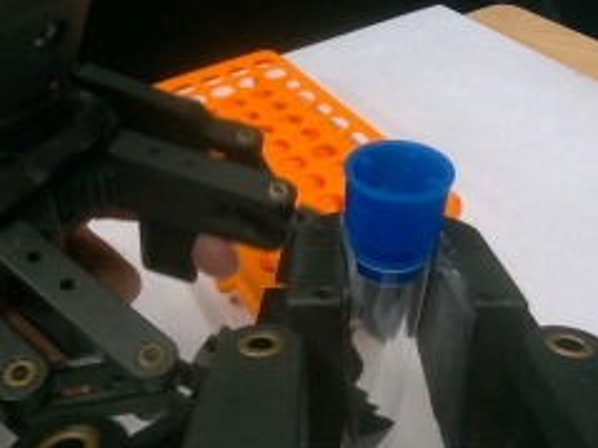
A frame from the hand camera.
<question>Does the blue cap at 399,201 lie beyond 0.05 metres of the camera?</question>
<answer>Yes</answer>
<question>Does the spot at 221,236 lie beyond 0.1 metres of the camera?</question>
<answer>Yes</answer>
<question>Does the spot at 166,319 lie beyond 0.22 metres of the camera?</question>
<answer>Yes</answer>
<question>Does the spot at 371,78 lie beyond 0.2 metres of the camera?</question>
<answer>Yes</answer>
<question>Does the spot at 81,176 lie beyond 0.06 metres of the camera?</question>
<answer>Yes</answer>
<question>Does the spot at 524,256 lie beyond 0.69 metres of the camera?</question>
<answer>No</answer>
